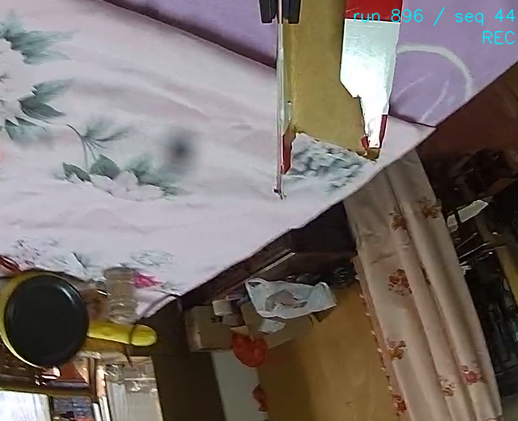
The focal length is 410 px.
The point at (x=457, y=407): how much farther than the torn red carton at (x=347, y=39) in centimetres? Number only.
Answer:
135
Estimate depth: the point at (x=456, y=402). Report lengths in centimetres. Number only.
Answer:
147
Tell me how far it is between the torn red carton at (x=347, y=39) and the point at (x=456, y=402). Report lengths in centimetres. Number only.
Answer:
182
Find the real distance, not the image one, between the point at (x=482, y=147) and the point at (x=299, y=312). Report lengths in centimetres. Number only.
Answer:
195
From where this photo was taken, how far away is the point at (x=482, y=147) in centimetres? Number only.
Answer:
276
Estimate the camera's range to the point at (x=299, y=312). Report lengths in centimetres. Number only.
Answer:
198
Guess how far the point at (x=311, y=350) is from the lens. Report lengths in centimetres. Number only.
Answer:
223
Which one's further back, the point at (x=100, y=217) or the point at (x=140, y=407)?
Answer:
point at (x=140, y=407)
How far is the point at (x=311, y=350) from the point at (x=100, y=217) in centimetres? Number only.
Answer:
204
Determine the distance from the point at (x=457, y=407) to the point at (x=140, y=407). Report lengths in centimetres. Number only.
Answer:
204
